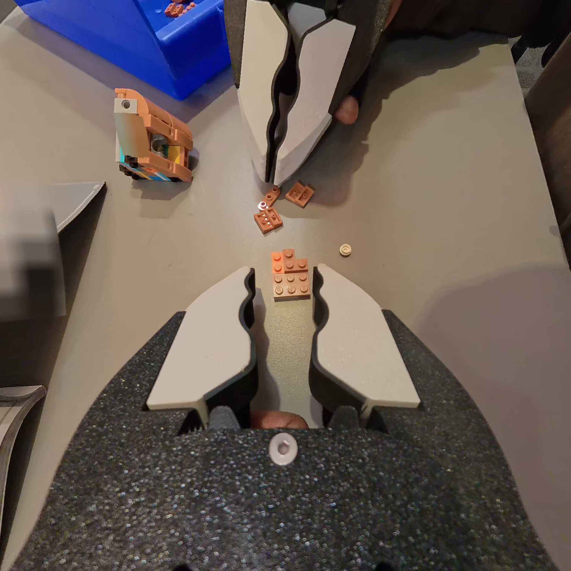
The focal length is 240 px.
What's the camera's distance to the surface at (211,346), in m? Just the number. 0.078
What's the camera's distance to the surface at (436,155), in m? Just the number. 0.198
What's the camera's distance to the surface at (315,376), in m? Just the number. 0.073
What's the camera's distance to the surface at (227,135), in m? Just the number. 0.214
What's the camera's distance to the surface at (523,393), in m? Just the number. 0.137
